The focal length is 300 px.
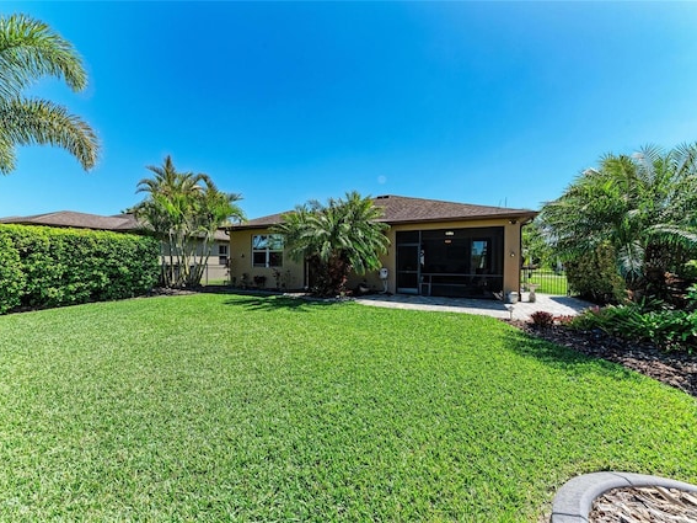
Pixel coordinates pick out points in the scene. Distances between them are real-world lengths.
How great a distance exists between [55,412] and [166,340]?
284 cm

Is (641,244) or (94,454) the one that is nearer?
(94,454)

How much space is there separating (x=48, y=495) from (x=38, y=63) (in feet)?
28.5

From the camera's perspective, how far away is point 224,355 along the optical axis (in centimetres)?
516

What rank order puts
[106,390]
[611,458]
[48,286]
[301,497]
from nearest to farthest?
[301,497]
[611,458]
[106,390]
[48,286]

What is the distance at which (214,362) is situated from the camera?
15.7ft

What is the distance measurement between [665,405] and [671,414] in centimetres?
25

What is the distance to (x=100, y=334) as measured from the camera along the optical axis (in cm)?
624

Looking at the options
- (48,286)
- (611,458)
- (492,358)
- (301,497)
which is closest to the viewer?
(301,497)

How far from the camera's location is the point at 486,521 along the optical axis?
2.04 metres

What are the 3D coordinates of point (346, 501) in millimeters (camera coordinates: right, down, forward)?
(-24, 1727, 2141)

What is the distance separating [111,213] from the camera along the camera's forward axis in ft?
96.5

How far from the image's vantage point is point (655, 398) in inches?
158

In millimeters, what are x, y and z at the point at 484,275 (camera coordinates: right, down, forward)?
(5938, 597, 13319)

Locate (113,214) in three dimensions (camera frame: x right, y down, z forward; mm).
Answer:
(-24219, -4797, 29510)

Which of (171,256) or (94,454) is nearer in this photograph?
(94,454)

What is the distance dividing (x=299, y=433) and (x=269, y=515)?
93 centimetres

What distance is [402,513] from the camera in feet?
6.77

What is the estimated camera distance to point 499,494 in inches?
89.5

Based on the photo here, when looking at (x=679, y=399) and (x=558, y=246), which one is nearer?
(x=679, y=399)

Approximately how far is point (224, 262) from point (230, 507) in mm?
23904

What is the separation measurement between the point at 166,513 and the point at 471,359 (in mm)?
4610

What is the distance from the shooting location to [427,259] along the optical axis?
14754 millimetres
